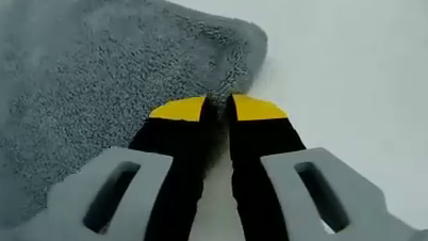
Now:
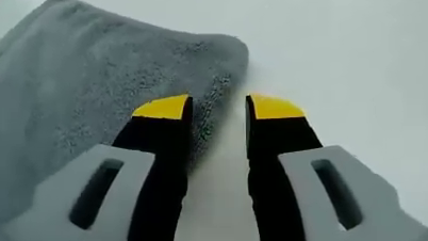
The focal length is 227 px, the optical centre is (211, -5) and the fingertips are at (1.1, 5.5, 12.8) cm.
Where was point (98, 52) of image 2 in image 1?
[96, 24]
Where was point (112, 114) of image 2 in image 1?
[116, 100]
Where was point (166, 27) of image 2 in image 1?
[177, 2]
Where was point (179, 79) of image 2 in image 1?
[193, 65]
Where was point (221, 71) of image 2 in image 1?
[239, 62]
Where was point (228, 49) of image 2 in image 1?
[246, 37]
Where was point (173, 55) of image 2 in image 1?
[185, 37]
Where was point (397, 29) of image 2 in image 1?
[397, 42]
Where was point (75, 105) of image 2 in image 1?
[68, 84]
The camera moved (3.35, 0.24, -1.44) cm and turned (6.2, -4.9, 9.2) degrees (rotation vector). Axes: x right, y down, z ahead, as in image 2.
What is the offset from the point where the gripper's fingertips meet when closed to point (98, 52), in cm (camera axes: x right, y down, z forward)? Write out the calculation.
In image 1: (96, 24)
Lens distortion: too large to triangulate
Depth by eye ~ 20.2 cm
Right of the camera ~ -11.4 cm
Down from the camera ~ 5.8 cm
From the fingertips = (right, down, depth) - fingertips = (-11.4, 5.8, 20.2) - (1.1, 5.5, 12.8) = (-12.5, 0.3, 7.4) cm
Is that point where the fingertips would close? no
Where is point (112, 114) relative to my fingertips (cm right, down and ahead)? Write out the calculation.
In image 1: (116, 100)
Lens distortion: too large to triangulate
Depth by eye ~ 13.9 cm
Right of the camera ~ -7.4 cm
Down from the camera ~ 8.8 cm
From the fingertips = (right, down, depth) - fingertips = (-7.4, 8.8, 13.9) - (1.1, 5.5, 12.8) = (-8.5, 3.3, 1.1) cm
Is that point where the fingertips would close? no
